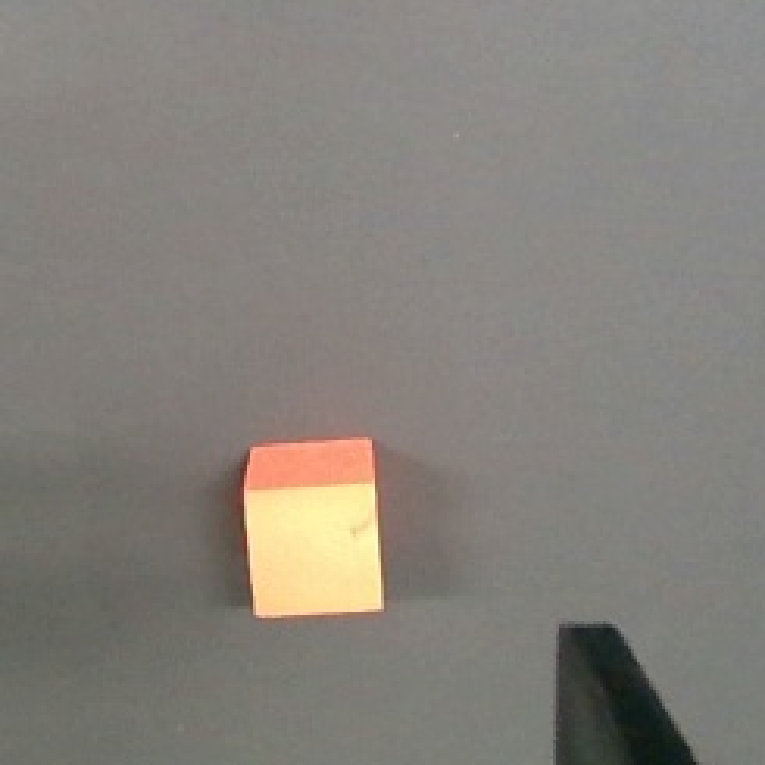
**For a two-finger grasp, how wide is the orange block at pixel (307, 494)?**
5.9 cm.

